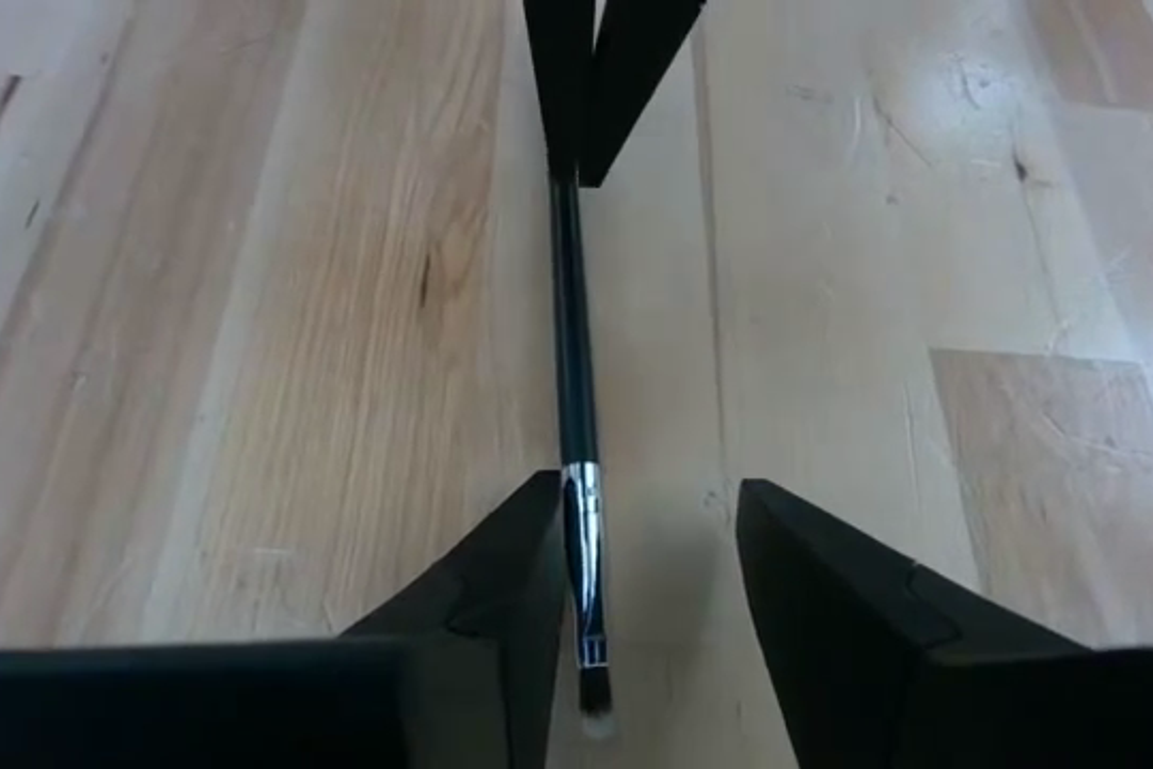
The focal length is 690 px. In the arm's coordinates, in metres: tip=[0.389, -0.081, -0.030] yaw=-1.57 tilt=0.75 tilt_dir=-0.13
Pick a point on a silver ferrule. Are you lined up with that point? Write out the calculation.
Silver ferrule: pixel (583, 500)
Spot straight below the gripper: (664, 511)
Gap right in the image ≈ -0.015 m
Gap up in the image ≈ -0.004 m
Image right, in the arm's axes = (cos(yaw), sin(yaw)) = (cos(-1.57), sin(-1.57)) = (0.001, -1.000)
Image up, in the arm's axes = (-sin(yaw), cos(yaw)) = (1.000, 0.001)
Move = gap right × image right + gap up × image up = -0.015 × (0.001, -1.000) + (-0.004) × (1.000, 0.001) = (-0.004, 0.015) m
Goal = tip + move = (0.389, -0.081) + (-0.004, 0.015) = (0.385, -0.066) m
Distance to move = √((-0.004)² + 0.015²) = 0.016 m
Lined up (within 0.02 m)? 0.016 < 0.02, so yes
